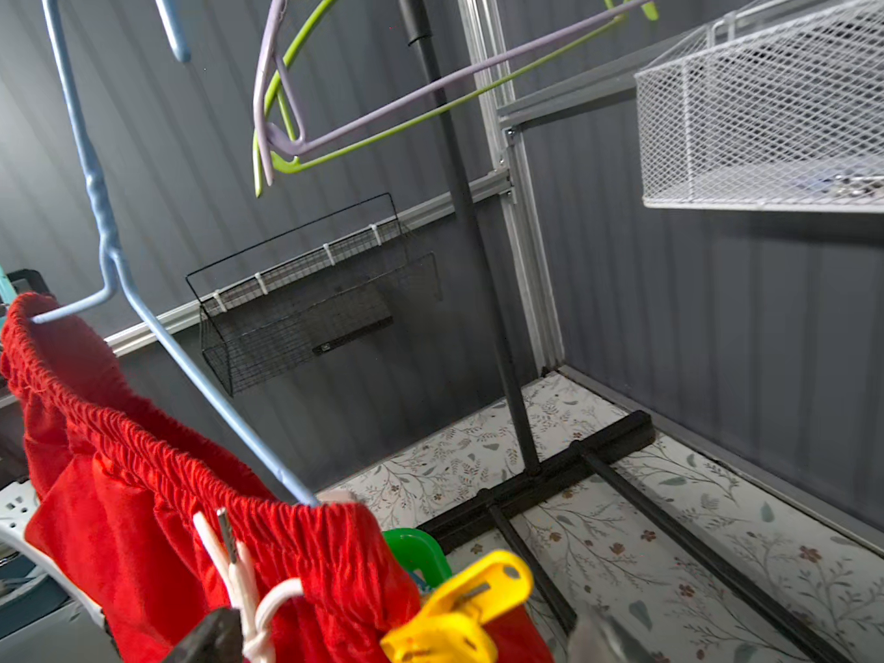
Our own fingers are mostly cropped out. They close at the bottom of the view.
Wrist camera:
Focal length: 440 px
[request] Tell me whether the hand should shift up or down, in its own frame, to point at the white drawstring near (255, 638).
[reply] Down.
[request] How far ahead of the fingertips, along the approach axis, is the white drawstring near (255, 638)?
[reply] 0.045 m.
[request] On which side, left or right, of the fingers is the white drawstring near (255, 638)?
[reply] Left.
